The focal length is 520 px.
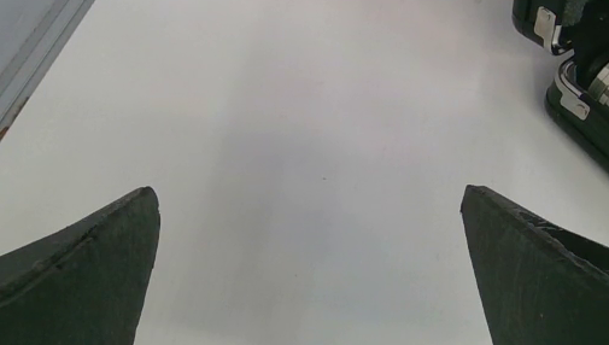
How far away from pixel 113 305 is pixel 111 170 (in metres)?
0.163

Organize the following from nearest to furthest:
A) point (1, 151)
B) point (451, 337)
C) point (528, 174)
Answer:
point (451, 337) → point (528, 174) → point (1, 151)

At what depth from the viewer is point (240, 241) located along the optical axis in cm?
24.5

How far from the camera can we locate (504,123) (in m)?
0.268

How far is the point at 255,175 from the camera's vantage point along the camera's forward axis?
262 mm

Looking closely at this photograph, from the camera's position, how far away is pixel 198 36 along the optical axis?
311 mm

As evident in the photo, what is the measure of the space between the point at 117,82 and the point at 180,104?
0.138ft

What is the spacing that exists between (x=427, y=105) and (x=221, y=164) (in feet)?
0.373

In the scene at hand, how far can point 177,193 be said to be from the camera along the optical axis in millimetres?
259

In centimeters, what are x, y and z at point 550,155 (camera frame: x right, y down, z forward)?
(12.4, -0.9, 25.7)

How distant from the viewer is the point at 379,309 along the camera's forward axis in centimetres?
22.6

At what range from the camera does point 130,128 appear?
28.0 cm

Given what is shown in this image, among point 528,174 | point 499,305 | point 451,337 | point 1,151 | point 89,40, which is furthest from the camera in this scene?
point 89,40

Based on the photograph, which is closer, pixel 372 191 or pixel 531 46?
pixel 372 191

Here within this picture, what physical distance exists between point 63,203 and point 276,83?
12.6cm

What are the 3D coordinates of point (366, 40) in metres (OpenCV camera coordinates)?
(0.036, -0.078, 0.302)

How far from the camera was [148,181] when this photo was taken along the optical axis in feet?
0.864

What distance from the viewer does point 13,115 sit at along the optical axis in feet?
0.958

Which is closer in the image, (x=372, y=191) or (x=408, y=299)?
(x=408, y=299)

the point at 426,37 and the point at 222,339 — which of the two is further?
the point at 426,37

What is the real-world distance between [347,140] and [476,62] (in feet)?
0.297

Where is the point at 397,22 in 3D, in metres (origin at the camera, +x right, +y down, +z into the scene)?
(0.056, -0.091, 0.308)

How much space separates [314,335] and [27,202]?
157mm
